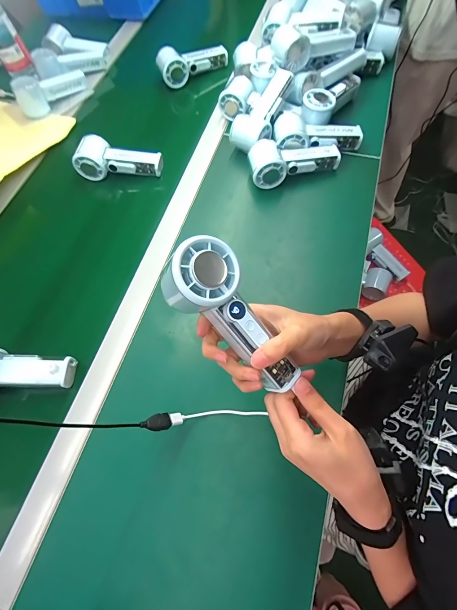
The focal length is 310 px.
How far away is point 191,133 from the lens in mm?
794

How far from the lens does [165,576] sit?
0.339 m

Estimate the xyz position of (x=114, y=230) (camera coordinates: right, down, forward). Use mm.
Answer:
(-225, -146, 608)

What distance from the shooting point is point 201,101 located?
756 mm

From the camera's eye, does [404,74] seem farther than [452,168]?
No

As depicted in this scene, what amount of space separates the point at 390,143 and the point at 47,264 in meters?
1.102

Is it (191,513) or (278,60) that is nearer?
(191,513)

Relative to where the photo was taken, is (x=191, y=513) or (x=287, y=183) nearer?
(x=191, y=513)

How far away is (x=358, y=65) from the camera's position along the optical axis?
60.8 cm

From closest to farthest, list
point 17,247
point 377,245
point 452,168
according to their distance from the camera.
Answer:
1. point 17,247
2. point 377,245
3. point 452,168

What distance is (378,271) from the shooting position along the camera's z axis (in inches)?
28.81

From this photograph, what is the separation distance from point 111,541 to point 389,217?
145.4cm

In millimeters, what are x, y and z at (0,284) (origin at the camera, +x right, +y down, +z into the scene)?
(-435, -39, 589)

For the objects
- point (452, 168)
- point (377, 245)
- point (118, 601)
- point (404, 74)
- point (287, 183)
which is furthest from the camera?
point (452, 168)

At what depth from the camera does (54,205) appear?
0.594 meters

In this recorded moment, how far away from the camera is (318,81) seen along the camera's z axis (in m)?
0.580

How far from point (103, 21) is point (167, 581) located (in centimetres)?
127.9

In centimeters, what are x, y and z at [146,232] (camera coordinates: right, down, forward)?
(-16.5, -14.5, 61.7)

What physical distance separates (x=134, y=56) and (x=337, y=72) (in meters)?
0.754

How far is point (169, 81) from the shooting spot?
2.220 ft

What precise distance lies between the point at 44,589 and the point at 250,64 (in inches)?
35.04

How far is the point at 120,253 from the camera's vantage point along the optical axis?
615 millimetres

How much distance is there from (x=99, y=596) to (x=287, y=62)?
85.1cm
